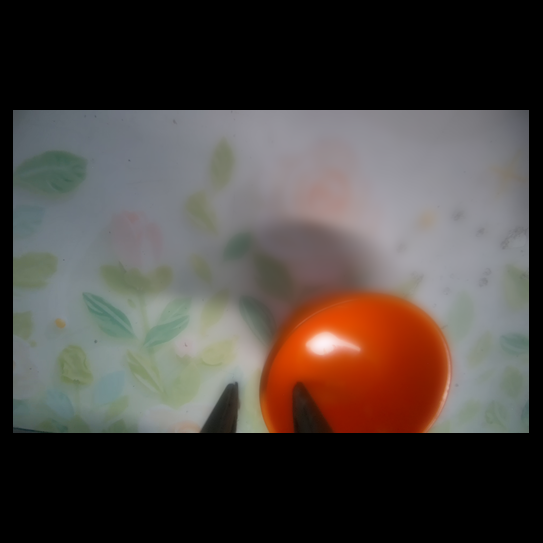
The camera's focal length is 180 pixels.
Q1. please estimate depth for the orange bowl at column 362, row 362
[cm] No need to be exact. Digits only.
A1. 14

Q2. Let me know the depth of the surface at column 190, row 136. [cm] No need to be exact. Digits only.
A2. 12

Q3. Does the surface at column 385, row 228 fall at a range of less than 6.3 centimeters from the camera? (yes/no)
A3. No.

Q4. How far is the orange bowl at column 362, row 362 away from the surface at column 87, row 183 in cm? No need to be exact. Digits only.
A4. 23

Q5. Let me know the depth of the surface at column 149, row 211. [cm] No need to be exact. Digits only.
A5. 13

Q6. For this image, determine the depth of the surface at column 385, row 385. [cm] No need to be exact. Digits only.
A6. 13

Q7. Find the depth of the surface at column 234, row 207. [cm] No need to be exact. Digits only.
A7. 13

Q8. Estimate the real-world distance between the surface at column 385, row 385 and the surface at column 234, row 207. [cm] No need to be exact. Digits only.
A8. 16

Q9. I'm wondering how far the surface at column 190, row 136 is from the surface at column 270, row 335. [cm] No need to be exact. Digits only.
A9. 15

